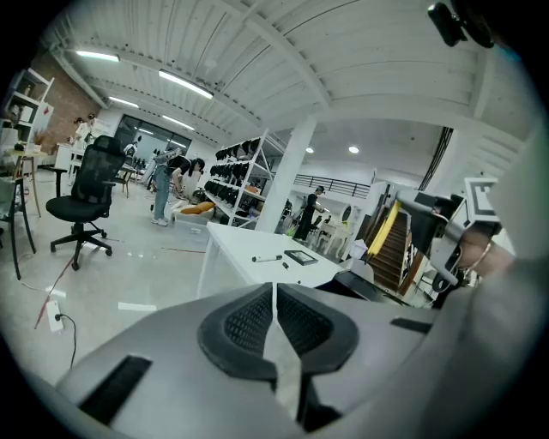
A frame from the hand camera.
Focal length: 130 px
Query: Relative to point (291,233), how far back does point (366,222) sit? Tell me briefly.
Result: The difference in camera distance, point (366,222) minus point (291,233), is 1.91m.
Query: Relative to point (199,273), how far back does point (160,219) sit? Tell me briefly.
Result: The difference in camera distance, point (160,219) minus point (199,273), is 0.60m.
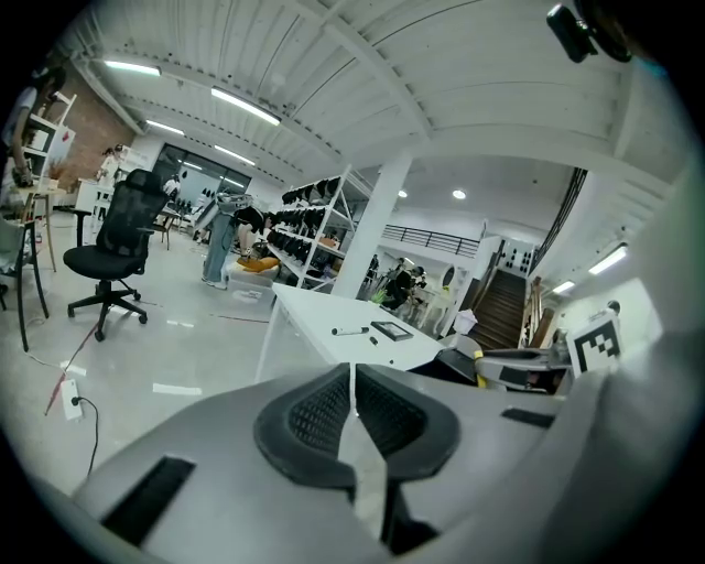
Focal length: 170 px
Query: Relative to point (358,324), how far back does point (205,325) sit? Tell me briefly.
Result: The difference in camera distance, point (205,325) minus point (358,324), is 0.66m.
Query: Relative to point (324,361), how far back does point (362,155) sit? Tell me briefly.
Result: The difference in camera distance, point (362,155) minus point (324,361), is 2.24m.
